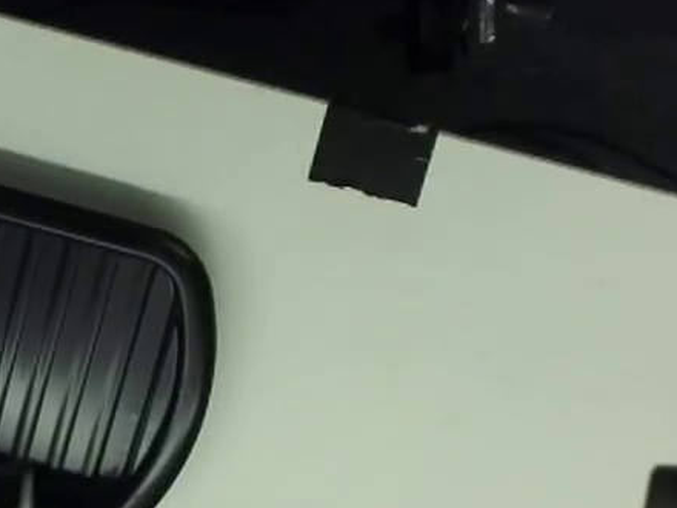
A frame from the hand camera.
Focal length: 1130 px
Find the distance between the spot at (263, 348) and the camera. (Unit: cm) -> About 53 cm.
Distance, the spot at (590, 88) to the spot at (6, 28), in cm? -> About 89 cm.
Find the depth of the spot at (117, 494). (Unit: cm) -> About 52 cm.
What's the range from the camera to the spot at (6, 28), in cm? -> About 49 cm.
